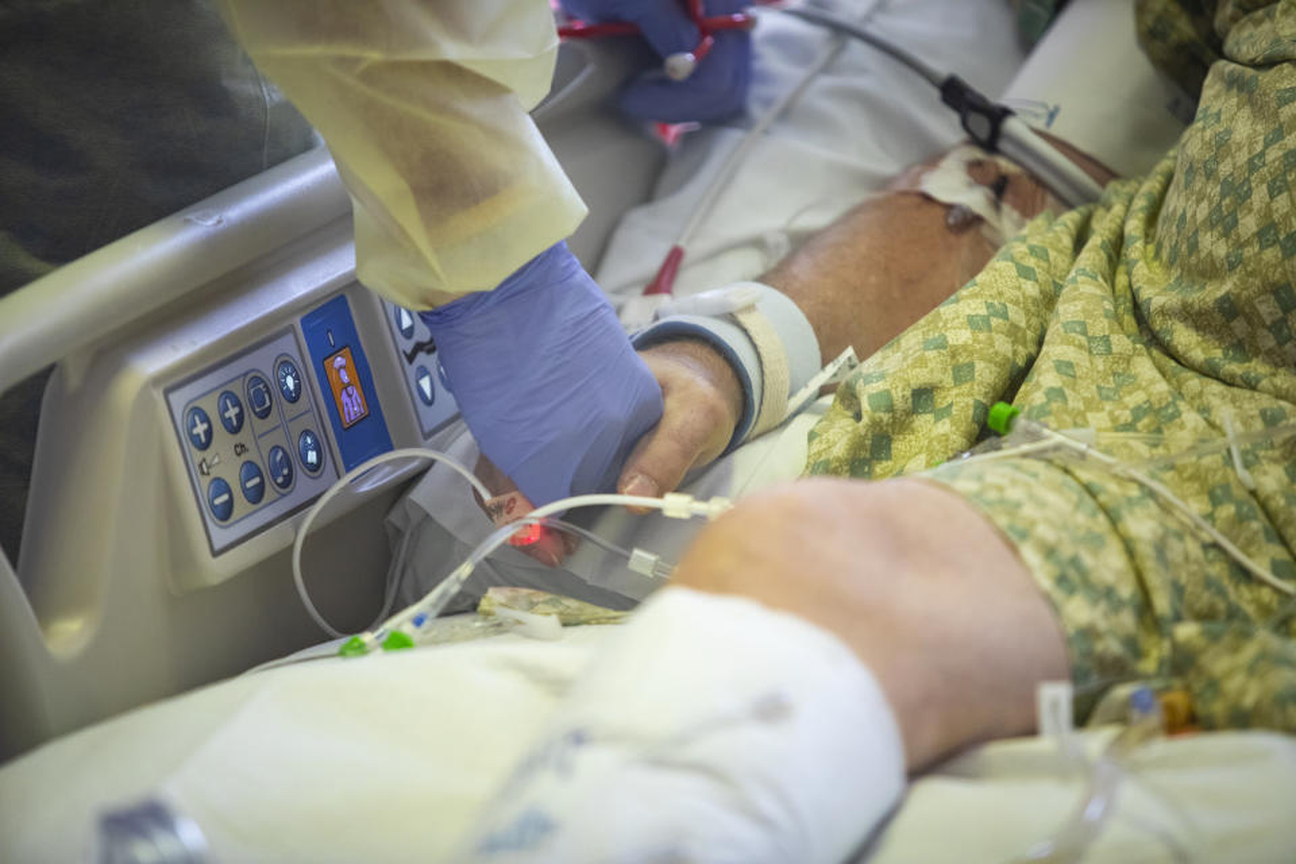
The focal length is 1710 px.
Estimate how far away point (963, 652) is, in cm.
70.1
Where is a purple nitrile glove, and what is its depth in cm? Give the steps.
Pixel: (547, 378)
Endpoints: (498, 286), (606, 489)
Size in pixels = sqrt((606 - 498)^2 + (489 - 286)^2) = 230 px
True size ≈ 12.0 cm
Distance = focal length * true size / size in pixels = 1710 * 12.0 / 230 = 89.2 cm
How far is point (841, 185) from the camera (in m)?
1.194
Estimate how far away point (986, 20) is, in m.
1.310
